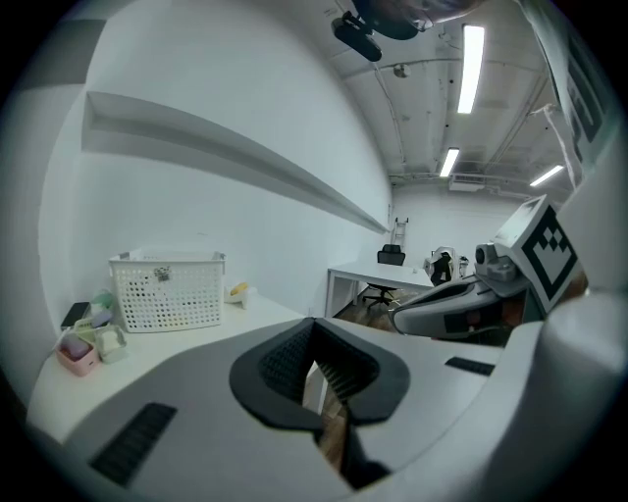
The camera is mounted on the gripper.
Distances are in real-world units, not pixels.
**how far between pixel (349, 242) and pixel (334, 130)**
about 4.3 ft

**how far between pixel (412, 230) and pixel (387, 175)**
about 5.9 ft

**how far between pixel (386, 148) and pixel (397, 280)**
about 9.3 ft

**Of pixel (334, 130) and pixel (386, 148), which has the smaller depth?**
pixel (334, 130)

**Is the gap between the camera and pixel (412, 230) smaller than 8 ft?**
no

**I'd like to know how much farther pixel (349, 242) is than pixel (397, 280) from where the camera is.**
about 2.6 ft

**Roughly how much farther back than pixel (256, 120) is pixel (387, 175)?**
about 9.0 ft

